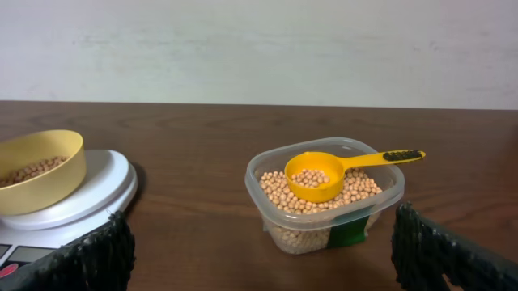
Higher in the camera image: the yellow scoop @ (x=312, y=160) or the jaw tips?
The yellow scoop @ (x=312, y=160)

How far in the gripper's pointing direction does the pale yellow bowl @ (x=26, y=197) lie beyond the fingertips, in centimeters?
14.0 centimeters

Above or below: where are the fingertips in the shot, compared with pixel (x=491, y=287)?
Above

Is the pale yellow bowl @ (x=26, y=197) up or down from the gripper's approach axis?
Down

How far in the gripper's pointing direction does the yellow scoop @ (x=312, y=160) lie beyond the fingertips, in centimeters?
20.4 centimeters

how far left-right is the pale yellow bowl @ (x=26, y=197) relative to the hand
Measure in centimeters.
Left by 23.0 centimeters

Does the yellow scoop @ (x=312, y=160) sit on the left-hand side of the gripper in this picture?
Nope

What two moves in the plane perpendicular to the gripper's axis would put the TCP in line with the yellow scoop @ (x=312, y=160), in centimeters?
Right by 6.4 centimeters, down by 7.6 centimeters

